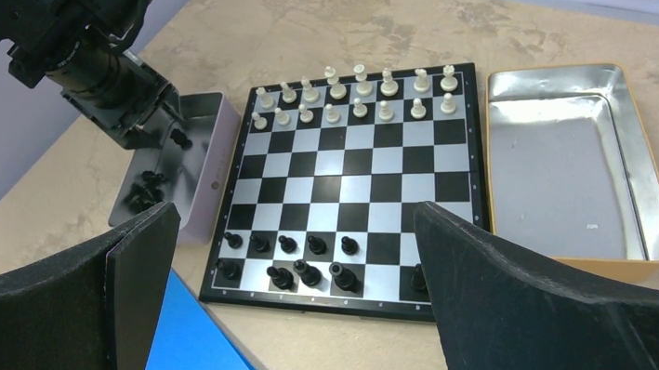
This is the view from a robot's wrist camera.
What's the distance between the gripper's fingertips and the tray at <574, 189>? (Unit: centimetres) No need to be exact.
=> 33 centimetres
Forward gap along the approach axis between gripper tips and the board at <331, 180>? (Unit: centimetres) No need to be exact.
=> 18 centimetres
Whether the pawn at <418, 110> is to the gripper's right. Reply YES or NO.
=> YES
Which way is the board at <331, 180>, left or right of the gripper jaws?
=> right
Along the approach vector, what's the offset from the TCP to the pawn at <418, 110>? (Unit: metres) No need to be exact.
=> 0.24 metres
